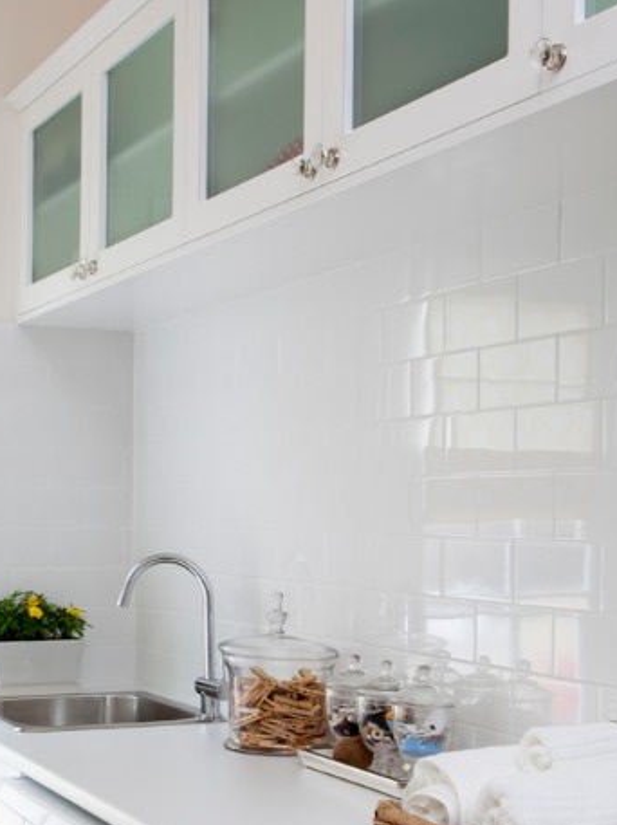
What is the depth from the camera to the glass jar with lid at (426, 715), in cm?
225.8
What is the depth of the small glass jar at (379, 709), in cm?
235.5
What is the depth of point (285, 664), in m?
2.594
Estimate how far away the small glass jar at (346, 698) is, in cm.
244.7
